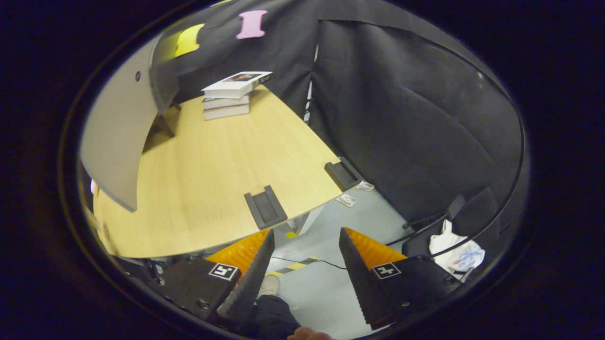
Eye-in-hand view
(1) Next, the distance between the surface at 178,220 and the surface at 408,219. Reply in plain English.
Solution: Going straight from the surface at 178,220 to the surface at 408,219 covers 1452 mm.
(2) Is it the surface at 178,220 or the surface at 408,219 that's closer to the camera? Reply in plain English.
Solution: Of the surface at 408,219 and the surface at 178,220, the one nearer the lens is the surface at 178,220.
(3) Camera-wise, the surface at 362,78 or the surface at 214,206, which is closer? Reply in plain English.
Solution: For the surface at 362,78 versus the surface at 214,206, closer to the camera is the surface at 214,206.
(4) How far does the camera sit from the surface at 348,199? Reply in plain English.
Solution: The distance between the lens and the surface at 348,199 is 1199 mm.
(5) Please tell me the depth of the surface at 329,115 as seen from the camera. Reply in plain English.
Solution: Looking through the camera, the surface at 329,115 is about 1034 mm away.
(6) What distance is there between the surface at 214,206 and the surface at 348,199? Reply in plain English.
Solution: The estimated distance from the surface at 348,199 to the surface at 214,206 is 1099 mm.
(7) Report the depth value at the surface at 263,161. Reply in plain English.
Solution: The surface at 263,161 sits 336 mm from the camera.
(8) Using depth, how far is the surface at 263,161 from the surface at 329,115? Reply in plain English.
Solution: The straight-line distance between the surface at 263,161 and the surface at 329,115 is 878 mm.
